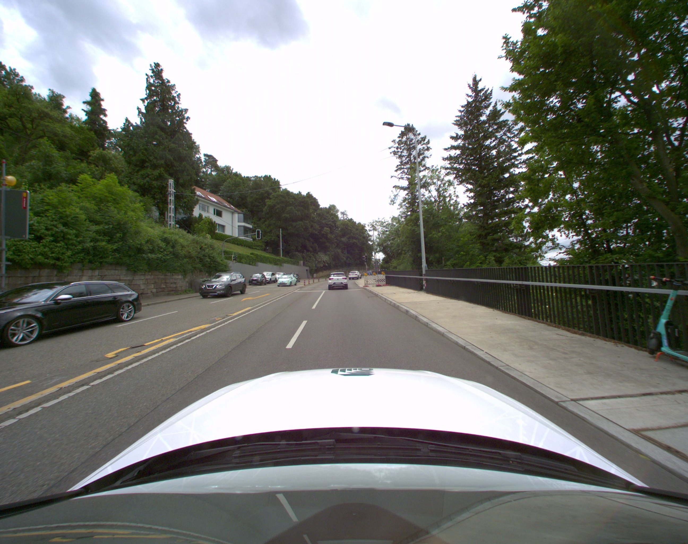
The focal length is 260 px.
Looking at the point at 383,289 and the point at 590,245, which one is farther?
the point at 383,289

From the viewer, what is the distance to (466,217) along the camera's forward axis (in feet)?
86.1

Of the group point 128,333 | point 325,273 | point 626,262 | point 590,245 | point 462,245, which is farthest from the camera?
point 325,273

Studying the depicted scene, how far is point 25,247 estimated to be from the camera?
9554 millimetres

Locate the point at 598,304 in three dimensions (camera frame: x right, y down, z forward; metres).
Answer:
(5.97, 0.79, 6.15)

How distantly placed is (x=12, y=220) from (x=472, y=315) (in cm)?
1520

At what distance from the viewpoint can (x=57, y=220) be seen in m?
10.7

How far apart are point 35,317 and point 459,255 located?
69.9 feet

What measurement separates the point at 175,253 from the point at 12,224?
394 inches

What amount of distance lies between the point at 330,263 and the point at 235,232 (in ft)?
84.5

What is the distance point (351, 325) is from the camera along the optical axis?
7427 mm

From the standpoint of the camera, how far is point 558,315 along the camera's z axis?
6.03 meters

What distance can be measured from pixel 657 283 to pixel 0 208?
1748 cm

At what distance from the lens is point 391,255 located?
42.6 metres

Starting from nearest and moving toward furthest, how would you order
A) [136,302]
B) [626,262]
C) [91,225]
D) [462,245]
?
[626,262]
[136,302]
[91,225]
[462,245]

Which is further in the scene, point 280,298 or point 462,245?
point 462,245

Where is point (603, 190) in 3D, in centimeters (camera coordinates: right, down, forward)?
(562, -174, 568)

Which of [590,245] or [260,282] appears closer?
[590,245]

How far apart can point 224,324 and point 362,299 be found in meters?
7.78

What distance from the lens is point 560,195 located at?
7.53 meters

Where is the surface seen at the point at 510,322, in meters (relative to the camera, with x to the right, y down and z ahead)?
(4.06, 1.28, 6.46)

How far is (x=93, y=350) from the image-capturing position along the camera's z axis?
18.1ft

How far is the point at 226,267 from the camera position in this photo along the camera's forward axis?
27340mm
